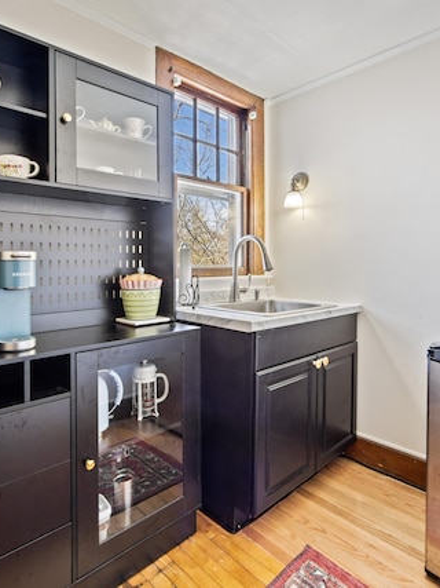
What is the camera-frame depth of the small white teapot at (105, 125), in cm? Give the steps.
Opposite edges: (89, 120), (120, 127)
Physical size across the view: about 13.2 cm
Size in the image = sqrt((120 - 89)^2 + (127 - 120)^2) = 32 px
Focal length: about 380 px
Distance from the camera = focal length * physical size / size in the image = 380 * 13.2 / 32 = 156.8 cm
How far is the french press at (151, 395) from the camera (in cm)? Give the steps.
Opposite edges: (146, 359), (146, 418)
Physical size across the view: about 24.1 cm
Size in the image = 418 - 359 = 59 px
Distance from the camera = focal length * physical size / size in the image = 380 * 24.1 / 59 = 155.2 cm
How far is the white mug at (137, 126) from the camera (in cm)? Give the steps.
Opposite edges: (123, 128), (152, 128)
Physical size across the view: about 12.5 cm
Size in the image = 152 - 123 = 29 px
Distance from the camera = focal length * physical size / size in the image = 380 * 12.5 / 29 = 163.8 cm
